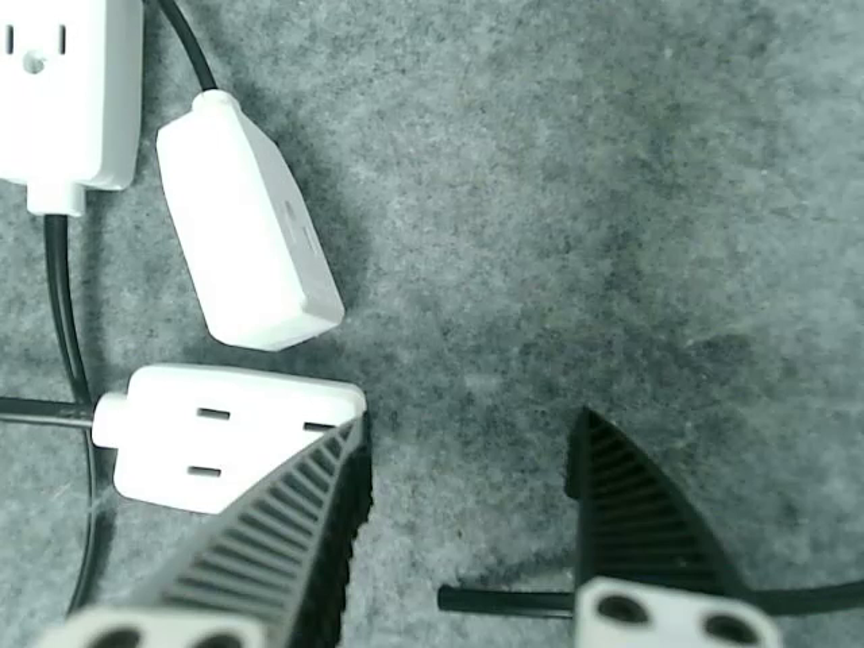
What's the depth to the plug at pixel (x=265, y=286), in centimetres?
roughly 11.9 cm
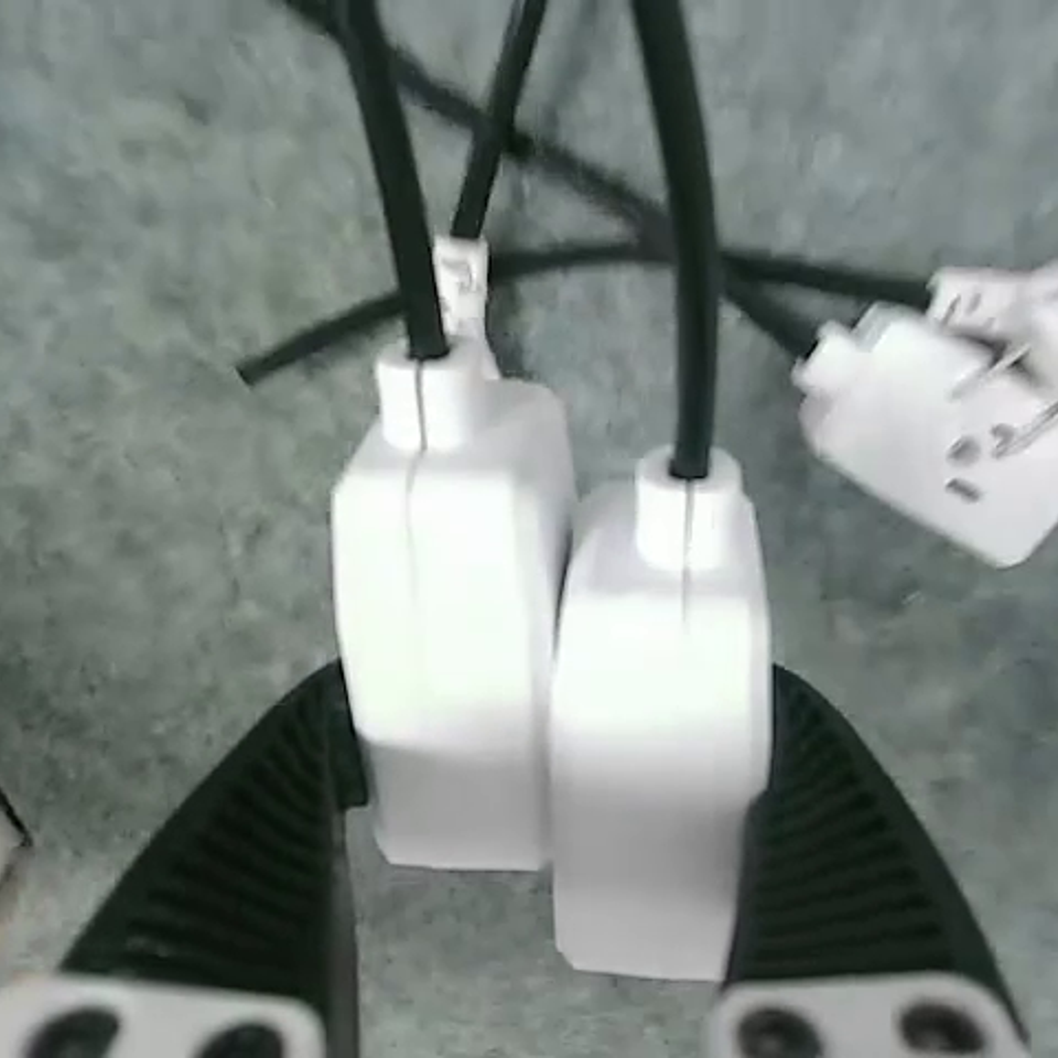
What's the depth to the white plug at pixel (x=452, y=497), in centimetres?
roughly 10.2 cm
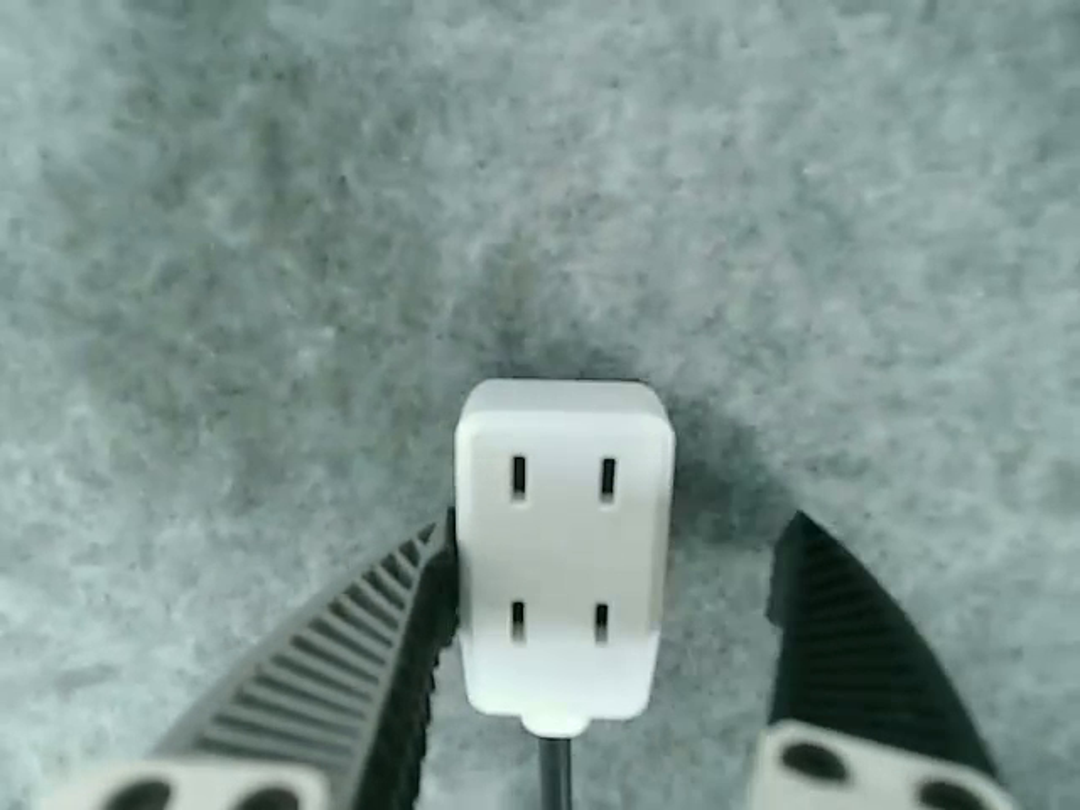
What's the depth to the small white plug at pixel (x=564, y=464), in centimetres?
roughly 10.0 cm
